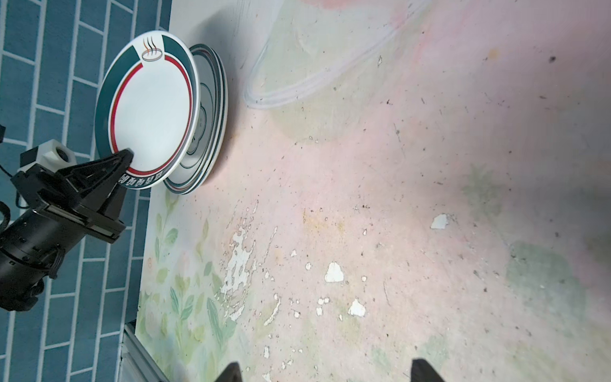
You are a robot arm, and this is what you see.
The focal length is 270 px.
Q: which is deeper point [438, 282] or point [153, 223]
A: point [153, 223]
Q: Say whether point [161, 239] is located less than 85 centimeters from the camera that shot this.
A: yes
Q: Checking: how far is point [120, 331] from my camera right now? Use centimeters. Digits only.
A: 58.1
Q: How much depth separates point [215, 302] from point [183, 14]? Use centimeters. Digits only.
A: 18.7
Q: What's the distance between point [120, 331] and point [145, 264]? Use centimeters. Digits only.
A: 16.9
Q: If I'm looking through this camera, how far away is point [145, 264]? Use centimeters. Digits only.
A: 54.9
